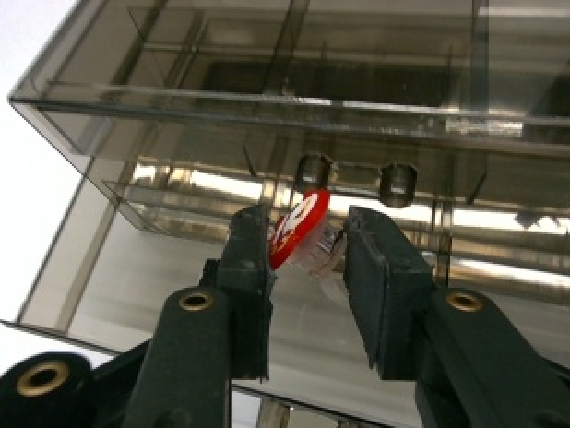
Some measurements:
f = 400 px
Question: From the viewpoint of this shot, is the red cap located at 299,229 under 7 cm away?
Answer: No.

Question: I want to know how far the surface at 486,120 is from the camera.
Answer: 10.5 cm.

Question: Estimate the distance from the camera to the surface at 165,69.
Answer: 19.5 cm.

